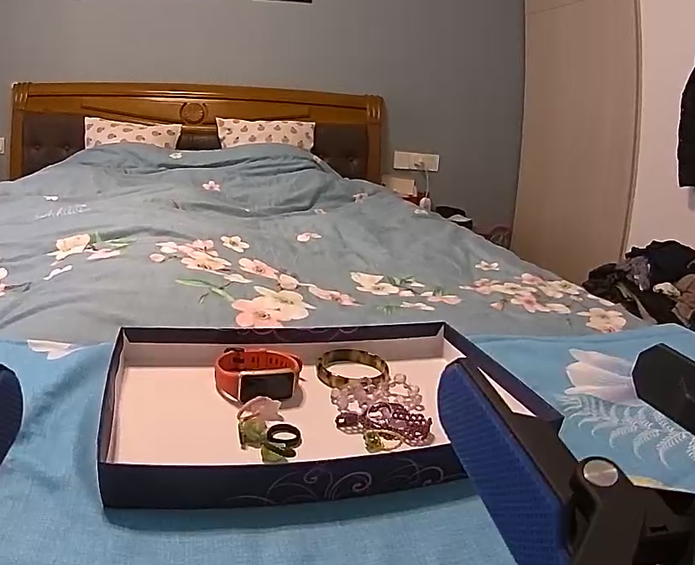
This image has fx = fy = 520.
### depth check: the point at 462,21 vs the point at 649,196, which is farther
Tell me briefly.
The point at 462,21, by depth.

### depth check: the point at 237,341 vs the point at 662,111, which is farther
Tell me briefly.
The point at 662,111, by depth.

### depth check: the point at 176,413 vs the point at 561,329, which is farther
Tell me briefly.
The point at 561,329, by depth.

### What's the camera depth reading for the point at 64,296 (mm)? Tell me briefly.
It's about 623 mm away.

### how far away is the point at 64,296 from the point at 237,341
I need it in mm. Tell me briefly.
About 345 mm.

